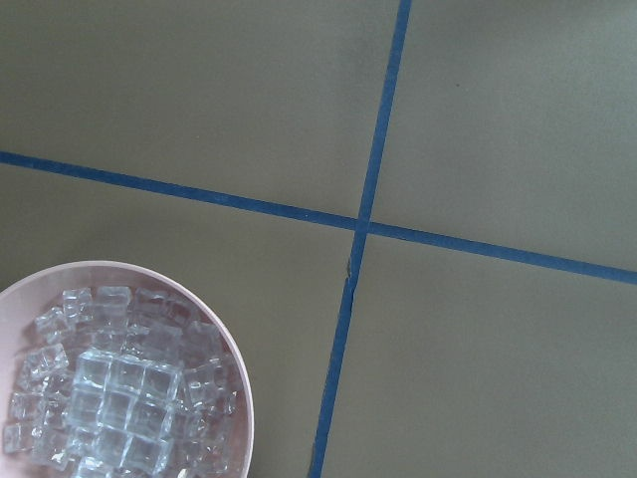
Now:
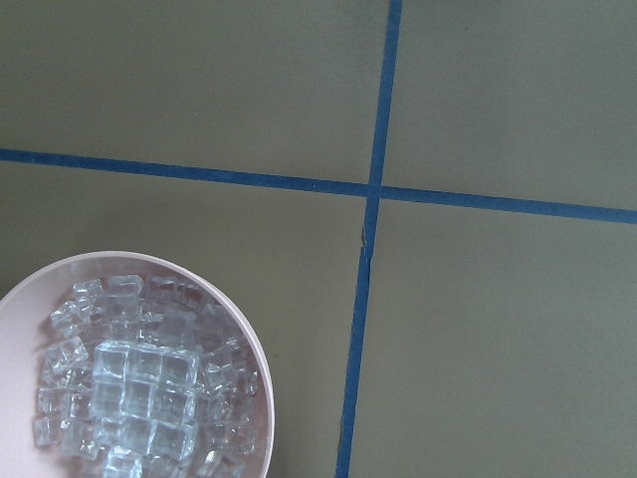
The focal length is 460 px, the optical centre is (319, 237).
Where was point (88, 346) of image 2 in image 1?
[69, 353]
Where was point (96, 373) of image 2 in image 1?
[75, 382]
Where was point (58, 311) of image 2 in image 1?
[43, 316]
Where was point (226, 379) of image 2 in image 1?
[206, 397]
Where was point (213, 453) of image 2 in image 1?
[185, 471]
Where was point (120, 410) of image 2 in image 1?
[97, 421]
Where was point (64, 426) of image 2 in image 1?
[35, 434]
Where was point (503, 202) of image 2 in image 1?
[481, 247]
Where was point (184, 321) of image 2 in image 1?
[170, 335]
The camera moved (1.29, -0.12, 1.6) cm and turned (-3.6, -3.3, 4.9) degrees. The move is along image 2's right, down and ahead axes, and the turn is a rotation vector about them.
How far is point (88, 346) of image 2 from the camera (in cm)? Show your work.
In image 1: (69, 353)
Lens distortion: small
Without the rotation = (69, 353) rotated by (3.6, 3.3, -4.9) degrees = (115, 339)
Shift in x = 115 − 88 = 27 px
Pixels from centre = 115 − 319 = -204 px
Depth = (focal length × move right − pixels from centre × move ahead) ÷ shift = (460 × 1.29 − (-204) × 1.6) ÷ 27 = (593.4 − (-326.4)) ÷ 27 = 919.8 ÷ 27 = 34.1 cm
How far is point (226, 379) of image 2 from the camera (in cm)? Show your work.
In image 1: (206, 397)
Lens distortion: small
Without the rotation = (206, 397) rotated by (3.6, 3.3, -4.9) degrees = (248, 371)
Shift in x = 248 − 226 = 22 px
Pixels from centre = 248 − 319 = -71 px
Depth = (focal length × move right − pixels from centre × move ahead) ÷ shift = (460 × 1.29 − (-71) × 1.6) ÷ 22 = (593.4 − (-113.6)) ÷ 22 = 707 ÷ 22 = 32.1 cm
